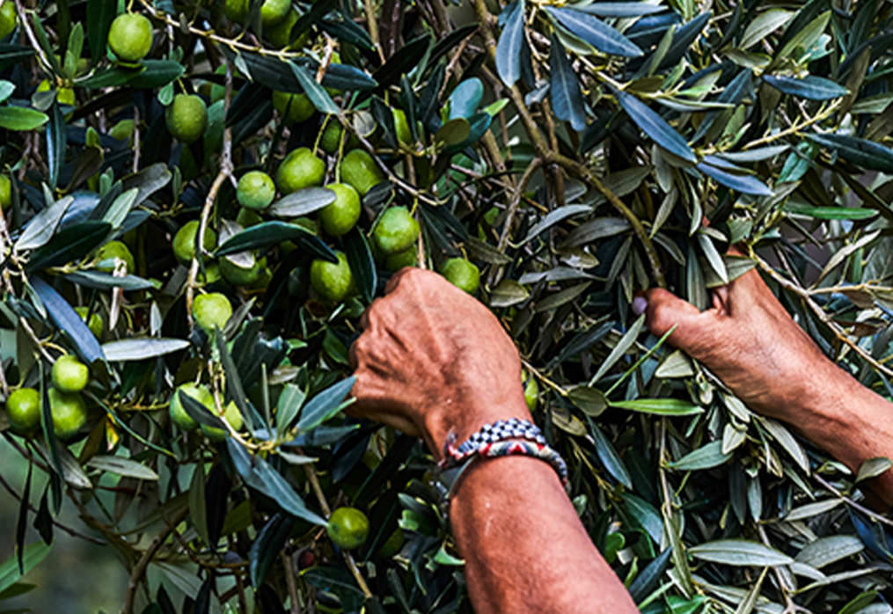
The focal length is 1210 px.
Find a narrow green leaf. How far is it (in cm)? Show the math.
Position in the image: (275, 238)
Edge pixels: (218, 247), (331, 248)
Size in the image = √((331 - 218)² + (248 - 247)²) = 113 px
Real size ≈ 6.4 cm
Depth = focal length · real size / size in the image = 1210 · 6.4 / 113 = 68.5 cm
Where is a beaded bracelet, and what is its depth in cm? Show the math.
Position in the image: (503, 445)
Edge pixels: (443, 443), (559, 455)
Size in the image = √((559 - 443)² + (455 - 443)²) = 117 px
Real size ≈ 6.7 cm
Depth = focal length · real size / size in the image = 1210 · 6.7 / 117 = 69.3 cm
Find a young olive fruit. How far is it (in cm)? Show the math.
Position in the image: (340, 210)
Edge pixels: (333, 236), (348, 186)
Size in the image = √((348 - 333)² + (236 - 186)²) = 52 px
Real size ≈ 3.1 cm
Depth = focal length · real size / size in the image = 1210 · 3.1 / 52 = 72.1 cm
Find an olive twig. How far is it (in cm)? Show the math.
Position in the image: (213, 193)
Edge pixels: (191, 326), (229, 64)
Size in the image = √((229 - 191)² + (326 - 64)²) = 265 px
Real size ≈ 15.9 cm
Depth = focal length · real size / size in the image = 1210 · 15.9 / 265 = 72.6 cm
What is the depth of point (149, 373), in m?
0.73
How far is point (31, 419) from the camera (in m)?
0.69
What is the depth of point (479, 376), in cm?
72.0
